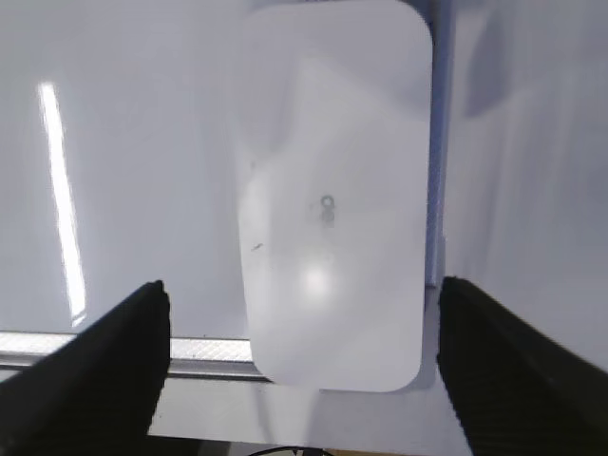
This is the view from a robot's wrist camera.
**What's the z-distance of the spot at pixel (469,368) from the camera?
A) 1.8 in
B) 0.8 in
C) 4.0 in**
C

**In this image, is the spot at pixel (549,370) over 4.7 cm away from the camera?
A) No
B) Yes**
B

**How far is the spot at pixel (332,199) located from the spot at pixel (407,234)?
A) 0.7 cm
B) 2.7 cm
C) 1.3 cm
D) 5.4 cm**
B

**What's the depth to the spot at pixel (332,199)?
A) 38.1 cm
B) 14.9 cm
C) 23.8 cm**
B

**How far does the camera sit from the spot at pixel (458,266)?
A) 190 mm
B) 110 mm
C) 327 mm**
A

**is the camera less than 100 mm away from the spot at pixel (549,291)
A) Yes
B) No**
B

